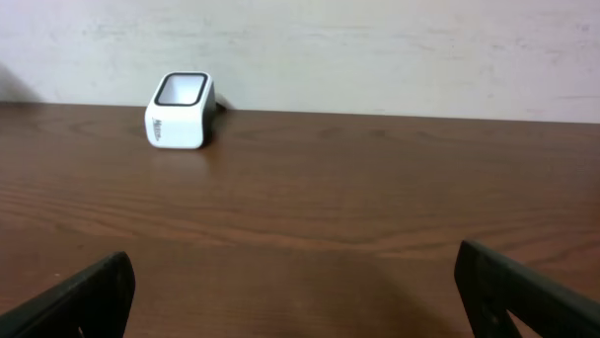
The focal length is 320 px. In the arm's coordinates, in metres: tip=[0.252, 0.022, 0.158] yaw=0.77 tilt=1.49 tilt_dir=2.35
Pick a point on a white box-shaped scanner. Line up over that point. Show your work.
White box-shaped scanner: pixel (182, 107)
Spot straight below the gripper: below the image
Offset right in the image ≈ -0.160 m
Offset up in the image ≈ 0.379 m
Image right, in the arm's axes = (cos(yaw), sin(yaw)) = (cos(0.77), sin(0.77)) = (0.718, 0.696)
Image up, in the arm's axes = (-sin(yaw), cos(yaw)) = (-0.696, 0.718)
Move = offset right × image right + offset up × image up = -0.160 × (0.718, 0.696) + 0.379 × (-0.696, 0.718) = (-0.379, 0.161) m
Goal = tip + move = (0.252, 0.022) + (-0.379, 0.161) = (-0.127, 0.183) m
Distance to move = √((-0.379)² + 0.161²) = 0.412 m
Already lined up (within 0.02 m)? 0.412 ≥ 0.02, so no
